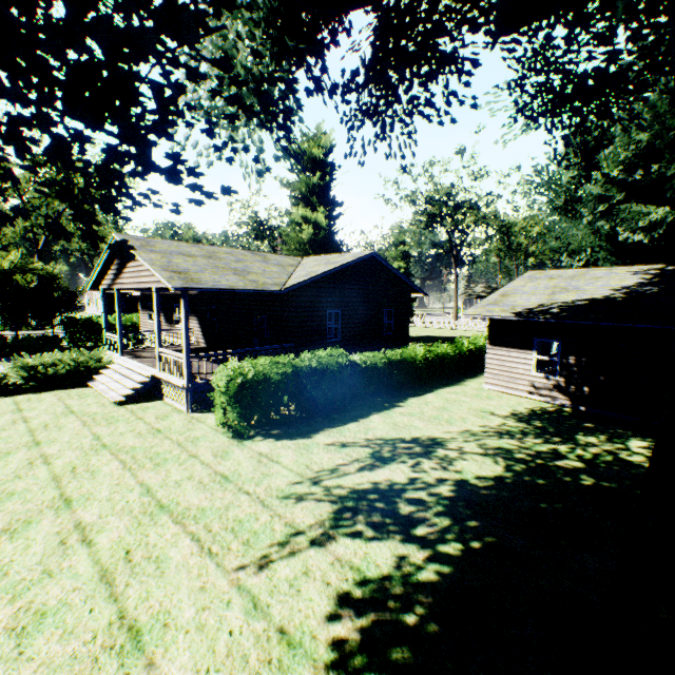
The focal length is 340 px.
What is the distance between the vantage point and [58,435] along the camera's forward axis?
33.3 ft

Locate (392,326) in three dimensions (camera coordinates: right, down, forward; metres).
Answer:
(3.51, -0.70, 21.42)

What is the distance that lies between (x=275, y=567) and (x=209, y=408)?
8.41 m

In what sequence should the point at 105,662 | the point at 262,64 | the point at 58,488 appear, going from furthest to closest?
the point at 262,64 → the point at 58,488 → the point at 105,662

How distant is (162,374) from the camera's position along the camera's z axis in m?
13.3

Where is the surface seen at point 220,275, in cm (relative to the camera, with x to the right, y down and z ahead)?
(-457, -242, 1323)

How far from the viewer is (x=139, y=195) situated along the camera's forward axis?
3596 mm

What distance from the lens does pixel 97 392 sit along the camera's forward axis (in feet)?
47.6

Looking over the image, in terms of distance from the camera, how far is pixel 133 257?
119 inches

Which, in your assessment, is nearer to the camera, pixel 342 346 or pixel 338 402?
pixel 338 402

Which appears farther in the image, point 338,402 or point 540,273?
point 540,273

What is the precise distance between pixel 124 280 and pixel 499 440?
16698 millimetres

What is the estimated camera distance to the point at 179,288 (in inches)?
432

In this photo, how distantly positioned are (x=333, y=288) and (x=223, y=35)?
10.4 meters

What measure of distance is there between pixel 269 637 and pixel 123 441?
7734 millimetres

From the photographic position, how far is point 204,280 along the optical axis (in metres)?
12.2

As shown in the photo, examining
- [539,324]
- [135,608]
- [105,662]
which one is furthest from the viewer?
[539,324]

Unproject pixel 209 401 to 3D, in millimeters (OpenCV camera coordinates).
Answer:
(-4841, 2411, 12750)

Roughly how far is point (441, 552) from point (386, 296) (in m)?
16.2

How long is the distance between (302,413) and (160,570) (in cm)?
668

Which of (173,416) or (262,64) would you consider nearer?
(262,64)

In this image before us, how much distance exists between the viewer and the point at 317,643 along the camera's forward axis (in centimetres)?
416

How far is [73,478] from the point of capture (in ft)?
25.5
